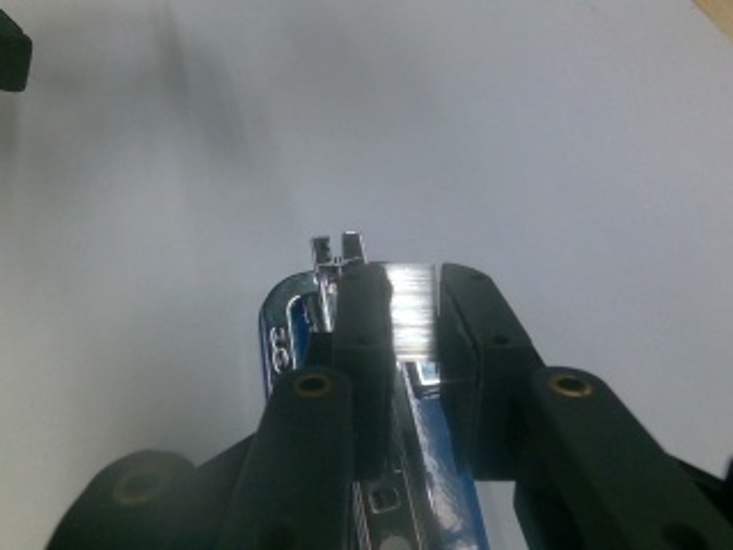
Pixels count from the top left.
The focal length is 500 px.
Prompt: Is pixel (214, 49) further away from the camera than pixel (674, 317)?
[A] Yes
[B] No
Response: A

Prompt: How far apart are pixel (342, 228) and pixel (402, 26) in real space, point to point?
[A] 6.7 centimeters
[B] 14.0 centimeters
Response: B

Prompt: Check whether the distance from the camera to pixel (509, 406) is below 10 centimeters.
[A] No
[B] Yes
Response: B

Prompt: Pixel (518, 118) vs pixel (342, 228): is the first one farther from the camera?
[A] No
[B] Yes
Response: B

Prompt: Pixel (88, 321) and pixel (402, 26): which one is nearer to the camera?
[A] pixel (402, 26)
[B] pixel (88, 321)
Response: B

